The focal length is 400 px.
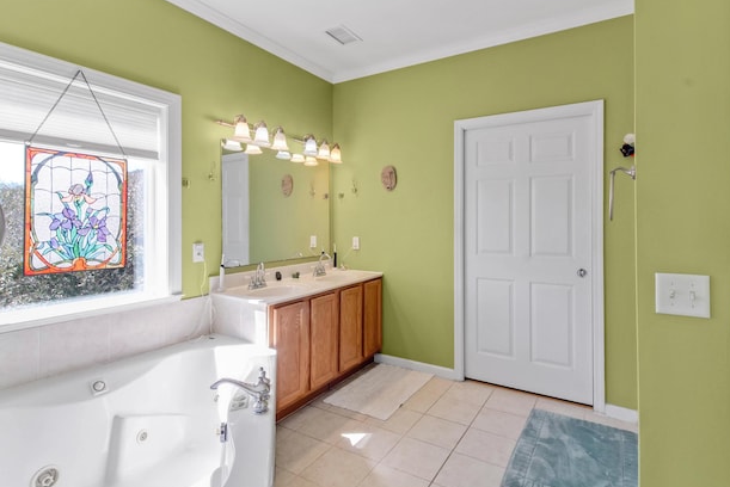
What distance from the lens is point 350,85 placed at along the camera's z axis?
3883 mm

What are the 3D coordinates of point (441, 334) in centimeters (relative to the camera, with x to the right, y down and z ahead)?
(67, 80, 348)

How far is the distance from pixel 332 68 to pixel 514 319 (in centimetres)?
278

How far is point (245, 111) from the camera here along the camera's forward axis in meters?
3.03

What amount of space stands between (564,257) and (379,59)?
7.51 feet

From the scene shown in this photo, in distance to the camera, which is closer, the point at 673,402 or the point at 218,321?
the point at 673,402

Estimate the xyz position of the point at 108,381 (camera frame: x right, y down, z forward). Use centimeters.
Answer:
(-130, 70, 201)

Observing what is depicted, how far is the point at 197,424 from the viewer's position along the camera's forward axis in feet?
7.24

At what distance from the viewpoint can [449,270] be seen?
342cm

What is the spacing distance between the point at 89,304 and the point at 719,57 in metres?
2.86

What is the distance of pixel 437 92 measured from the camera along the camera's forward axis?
11.3 ft

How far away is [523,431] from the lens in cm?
257

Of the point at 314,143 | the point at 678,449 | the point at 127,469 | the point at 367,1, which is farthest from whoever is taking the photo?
the point at 314,143

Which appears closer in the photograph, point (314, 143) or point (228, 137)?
point (228, 137)

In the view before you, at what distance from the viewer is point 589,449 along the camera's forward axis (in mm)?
2350

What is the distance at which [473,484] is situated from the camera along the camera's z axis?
6.79 feet

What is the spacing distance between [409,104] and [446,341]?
212cm

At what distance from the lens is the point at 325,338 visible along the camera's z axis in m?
3.02

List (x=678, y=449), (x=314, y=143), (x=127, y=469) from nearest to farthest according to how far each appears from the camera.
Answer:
1. (x=678, y=449)
2. (x=127, y=469)
3. (x=314, y=143)

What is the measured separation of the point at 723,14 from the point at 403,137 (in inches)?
102

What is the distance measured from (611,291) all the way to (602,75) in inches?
59.2

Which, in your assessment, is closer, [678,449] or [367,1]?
[678,449]

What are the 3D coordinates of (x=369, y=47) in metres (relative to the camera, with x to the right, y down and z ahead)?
(0.04, -1.64, 3.33)
